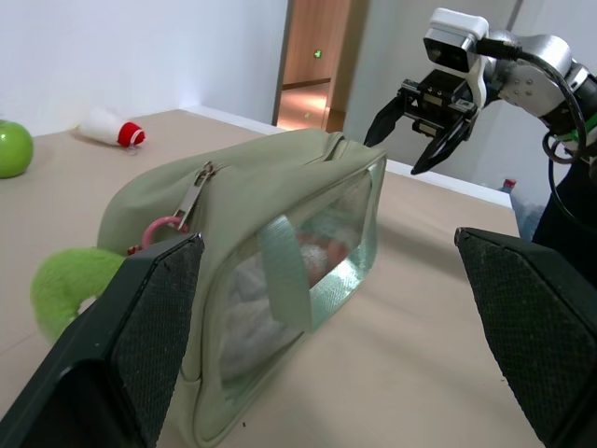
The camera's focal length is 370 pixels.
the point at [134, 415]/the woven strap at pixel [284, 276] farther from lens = The woven strap at pixel [284, 276]
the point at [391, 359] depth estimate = 304 mm
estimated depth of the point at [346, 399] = 264 mm
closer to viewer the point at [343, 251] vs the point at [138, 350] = The point at [138, 350]
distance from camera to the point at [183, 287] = 86 mm
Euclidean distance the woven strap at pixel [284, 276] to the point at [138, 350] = 152 mm
